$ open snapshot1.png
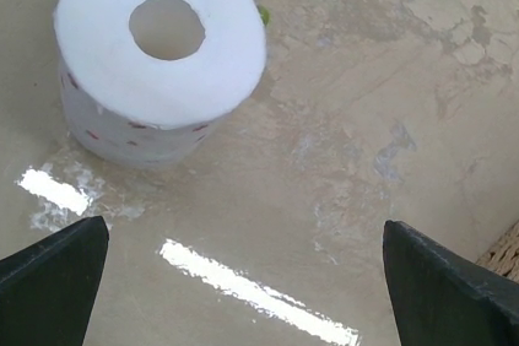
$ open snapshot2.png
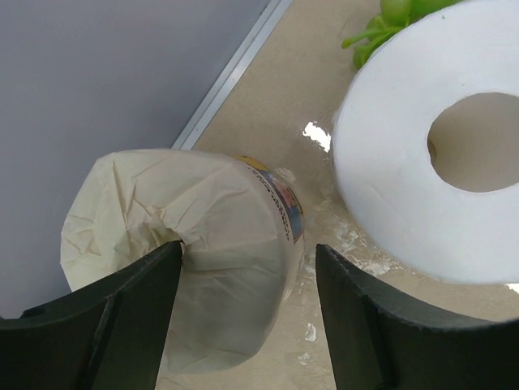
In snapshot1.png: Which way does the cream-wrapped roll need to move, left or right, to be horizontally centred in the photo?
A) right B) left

A

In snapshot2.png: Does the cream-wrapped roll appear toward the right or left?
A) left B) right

A

